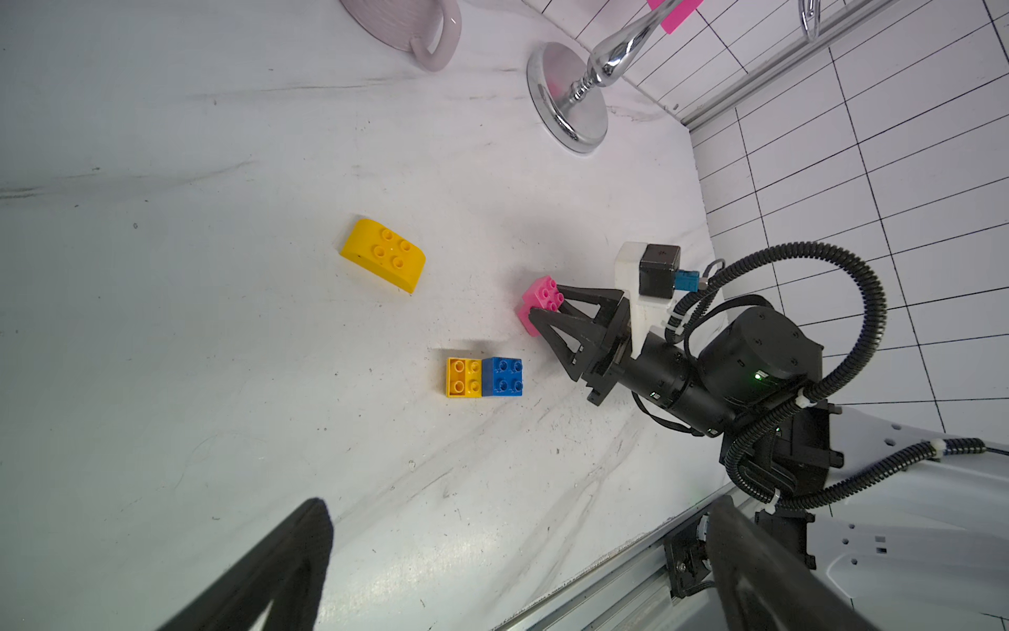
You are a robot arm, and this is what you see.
**Question:** For a two-finger grasp, how wide is the blue brick at column 502, row 369?
**Answer:** Roughly 3.5 centimeters.

**Question:** is the yellow lego brick at column 376, row 248 thinner than 2 centimeters across
Yes or no?
**Answer:** No.

**Question:** the depth at the blue brick at column 502, row 369?
**Answer:** Roughly 31.1 centimeters.

